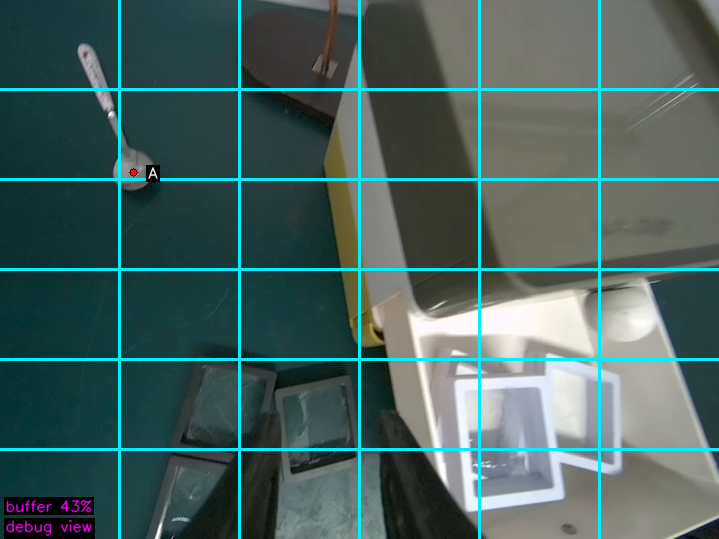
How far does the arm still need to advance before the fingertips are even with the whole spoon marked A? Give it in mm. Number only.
233

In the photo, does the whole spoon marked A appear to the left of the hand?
yes

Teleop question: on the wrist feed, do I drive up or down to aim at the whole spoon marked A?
up

